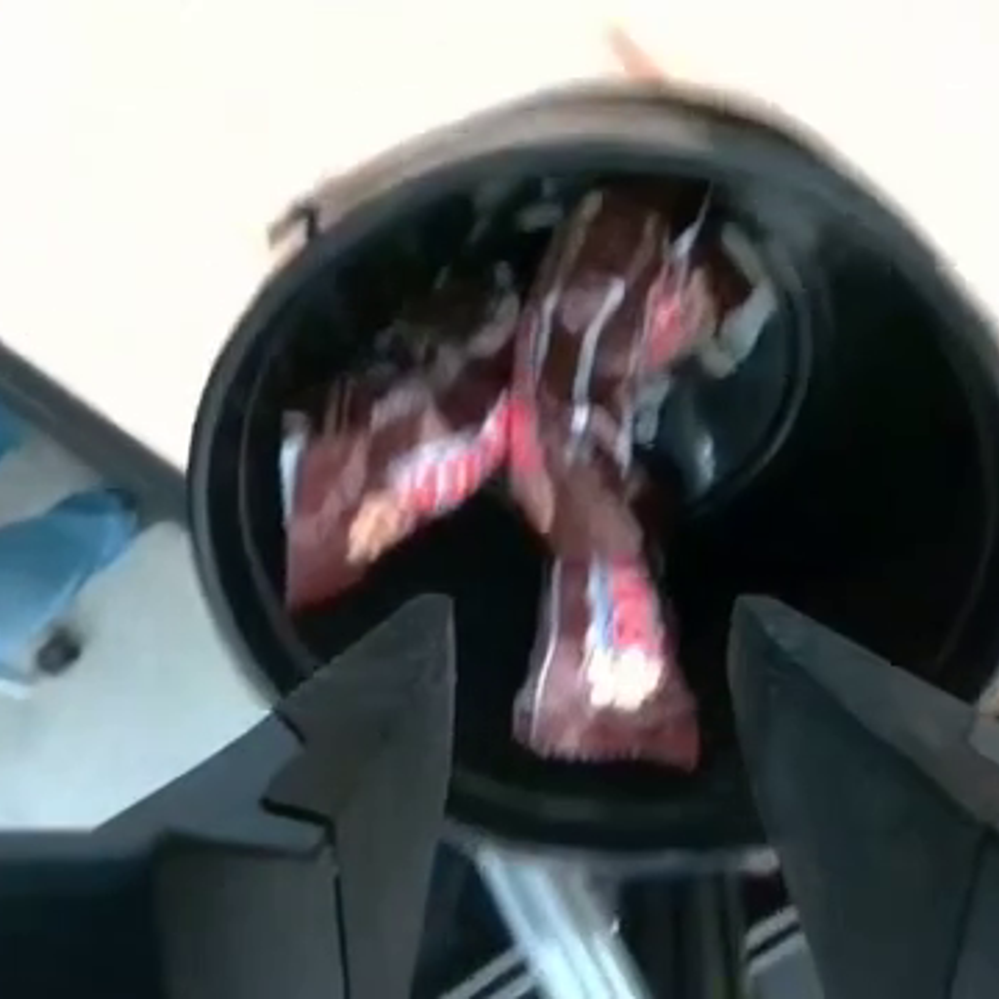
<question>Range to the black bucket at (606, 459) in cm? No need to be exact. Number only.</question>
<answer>21</answer>
